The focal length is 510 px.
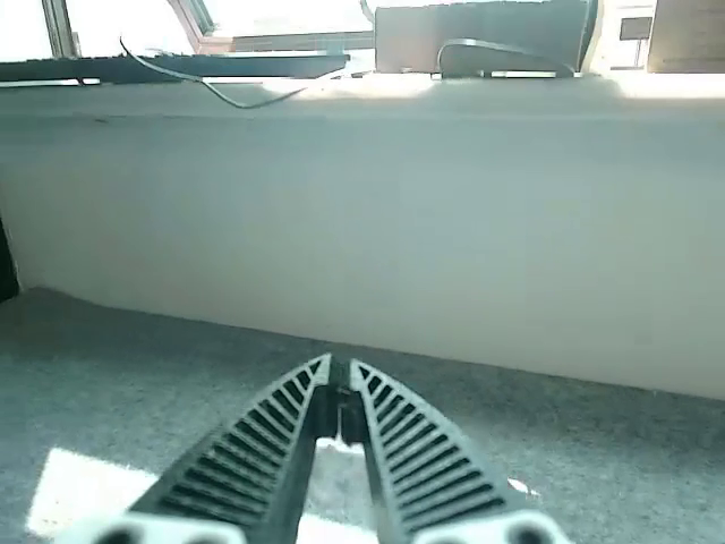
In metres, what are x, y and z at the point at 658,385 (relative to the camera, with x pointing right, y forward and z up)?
(0.265, 0.480, -0.106)

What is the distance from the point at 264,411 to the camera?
98 millimetres

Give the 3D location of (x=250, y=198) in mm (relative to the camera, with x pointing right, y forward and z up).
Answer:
(-133, 545, 78)

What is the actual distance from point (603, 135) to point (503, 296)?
0.17m

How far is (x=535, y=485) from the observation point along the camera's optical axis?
14.64 inches

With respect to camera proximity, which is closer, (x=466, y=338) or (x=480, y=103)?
(x=480, y=103)

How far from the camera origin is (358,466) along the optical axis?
39.3 cm

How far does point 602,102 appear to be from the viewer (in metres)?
0.38

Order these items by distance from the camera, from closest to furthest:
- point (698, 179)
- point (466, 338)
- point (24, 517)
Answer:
point (24, 517)
point (698, 179)
point (466, 338)

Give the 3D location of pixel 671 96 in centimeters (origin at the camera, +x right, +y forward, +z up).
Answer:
(20.7, 35.8, 12.3)

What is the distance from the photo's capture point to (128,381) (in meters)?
0.51

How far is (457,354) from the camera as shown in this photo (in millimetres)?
534

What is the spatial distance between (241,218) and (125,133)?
0.16 meters

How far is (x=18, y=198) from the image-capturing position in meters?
0.65

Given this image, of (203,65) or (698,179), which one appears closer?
(698,179)

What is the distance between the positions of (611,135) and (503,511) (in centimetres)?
40.1

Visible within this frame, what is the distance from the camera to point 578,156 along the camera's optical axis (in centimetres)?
42.6

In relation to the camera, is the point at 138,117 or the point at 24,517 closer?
the point at 24,517

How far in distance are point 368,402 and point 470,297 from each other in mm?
412

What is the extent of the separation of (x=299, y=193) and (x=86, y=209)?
0.952 ft

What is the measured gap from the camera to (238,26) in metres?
0.92

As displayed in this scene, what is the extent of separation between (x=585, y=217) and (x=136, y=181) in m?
0.48

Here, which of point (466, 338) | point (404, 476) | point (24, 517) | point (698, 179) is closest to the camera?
point (404, 476)
